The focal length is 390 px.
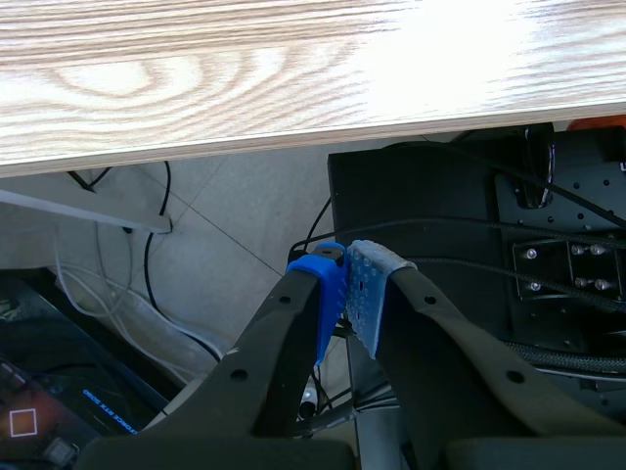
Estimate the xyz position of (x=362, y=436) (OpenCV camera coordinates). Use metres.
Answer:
(0.045, 0.188, 0.371)

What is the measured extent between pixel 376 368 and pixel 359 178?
7.30 inches

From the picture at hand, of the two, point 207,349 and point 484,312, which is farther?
point 207,349

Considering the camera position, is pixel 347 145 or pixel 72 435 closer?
pixel 72 435

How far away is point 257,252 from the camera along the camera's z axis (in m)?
0.87

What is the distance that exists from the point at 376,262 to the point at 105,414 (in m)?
0.73

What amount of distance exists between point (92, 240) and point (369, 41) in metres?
0.88

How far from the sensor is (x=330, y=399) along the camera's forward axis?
0.85 meters

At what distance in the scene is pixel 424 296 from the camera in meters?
0.09

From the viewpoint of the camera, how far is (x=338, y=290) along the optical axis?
11.8 centimetres

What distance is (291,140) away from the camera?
6.02 inches

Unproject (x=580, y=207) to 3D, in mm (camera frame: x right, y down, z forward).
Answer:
(258, -35, 371)

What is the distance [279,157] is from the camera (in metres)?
0.88

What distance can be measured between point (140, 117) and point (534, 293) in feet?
1.18

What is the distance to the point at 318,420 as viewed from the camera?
15.32 inches

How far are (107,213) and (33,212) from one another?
0.44 m

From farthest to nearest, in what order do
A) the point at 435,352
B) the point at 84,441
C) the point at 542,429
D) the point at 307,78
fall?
the point at 84,441 > the point at 307,78 > the point at 435,352 > the point at 542,429

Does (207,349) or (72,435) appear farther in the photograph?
(207,349)

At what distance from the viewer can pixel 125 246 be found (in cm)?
85.8

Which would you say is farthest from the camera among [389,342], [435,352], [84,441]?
[84,441]

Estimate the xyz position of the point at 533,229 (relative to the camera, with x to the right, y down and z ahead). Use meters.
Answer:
(0.207, -0.013, 0.363)

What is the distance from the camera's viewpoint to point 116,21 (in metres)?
0.15
